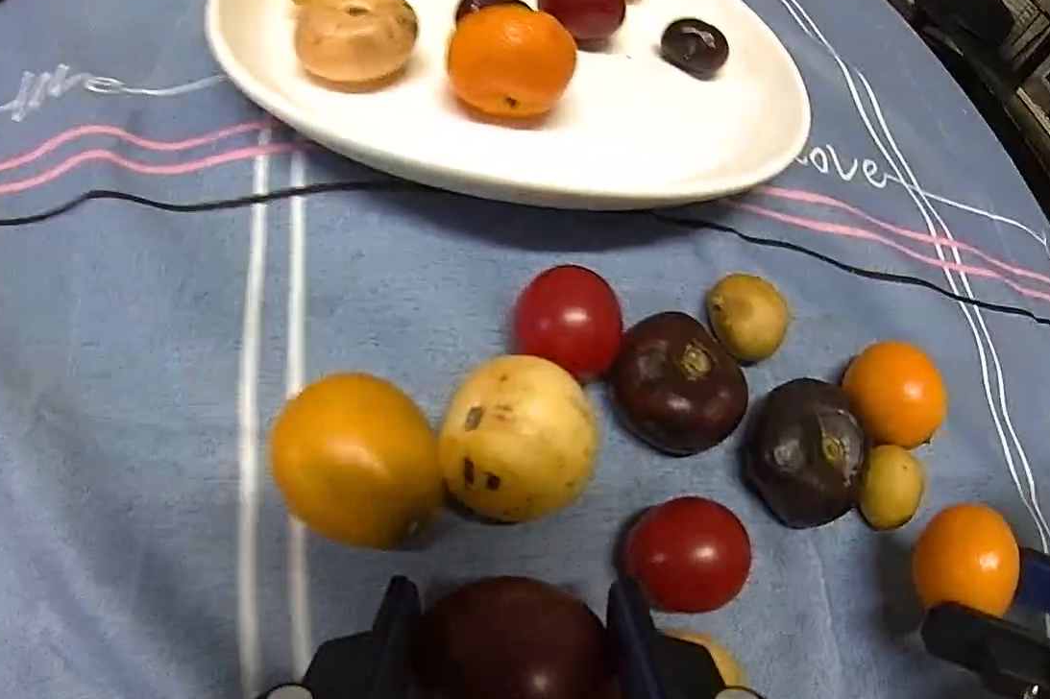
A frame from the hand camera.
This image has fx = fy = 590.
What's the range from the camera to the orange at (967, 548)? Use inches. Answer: Close to 4.8 in.
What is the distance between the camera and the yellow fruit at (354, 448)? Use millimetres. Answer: It's about 119 mm away.
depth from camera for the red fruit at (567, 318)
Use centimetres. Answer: Looks like 14.9 cm.
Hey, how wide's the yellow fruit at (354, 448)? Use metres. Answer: Just about 0.036 m.
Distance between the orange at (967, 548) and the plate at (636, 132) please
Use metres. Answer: About 0.189 m, straight-line.
